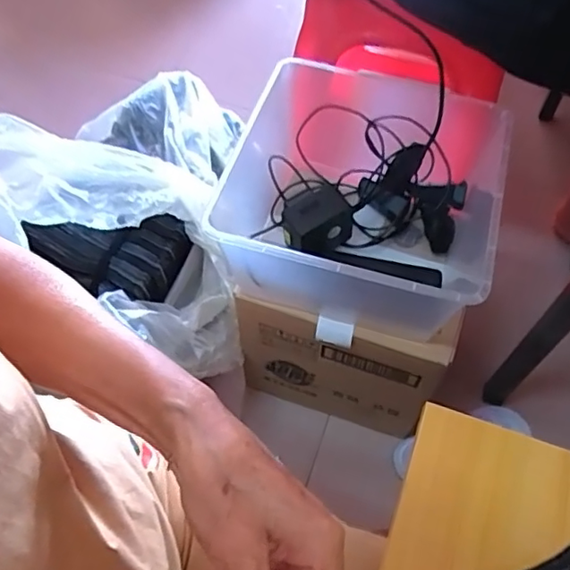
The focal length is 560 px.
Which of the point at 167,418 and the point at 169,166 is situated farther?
the point at 169,166

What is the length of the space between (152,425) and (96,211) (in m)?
0.523

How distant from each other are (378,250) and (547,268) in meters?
0.508

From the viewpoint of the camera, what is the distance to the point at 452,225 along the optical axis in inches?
30.87

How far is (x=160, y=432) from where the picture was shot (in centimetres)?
27.5

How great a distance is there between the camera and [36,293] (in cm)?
32.7

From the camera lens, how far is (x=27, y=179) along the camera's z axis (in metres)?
0.730

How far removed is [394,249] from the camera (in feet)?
2.453

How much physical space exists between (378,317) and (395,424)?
9.64 inches

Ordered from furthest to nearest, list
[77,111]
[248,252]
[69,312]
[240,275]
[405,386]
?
[77,111]
[405,386]
[240,275]
[248,252]
[69,312]

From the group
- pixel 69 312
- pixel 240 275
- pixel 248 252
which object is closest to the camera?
pixel 69 312

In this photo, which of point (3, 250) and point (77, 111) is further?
point (77, 111)

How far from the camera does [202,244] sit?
31.55 inches

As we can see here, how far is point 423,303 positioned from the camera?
0.569 meters

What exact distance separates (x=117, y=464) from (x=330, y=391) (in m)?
0.468

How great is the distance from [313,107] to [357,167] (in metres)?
0.099

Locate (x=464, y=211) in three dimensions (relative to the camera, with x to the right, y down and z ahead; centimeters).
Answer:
(24.8, -9.9, 76.4)

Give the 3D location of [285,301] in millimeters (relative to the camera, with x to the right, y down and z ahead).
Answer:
(2, 21, 687)

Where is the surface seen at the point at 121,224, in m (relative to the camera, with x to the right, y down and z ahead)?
(-0.214, -0.078, 0.768)

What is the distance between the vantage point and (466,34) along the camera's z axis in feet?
2.302

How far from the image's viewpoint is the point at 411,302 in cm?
58.0

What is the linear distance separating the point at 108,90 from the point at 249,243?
1.482 metres

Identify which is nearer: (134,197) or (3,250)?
(3,250)
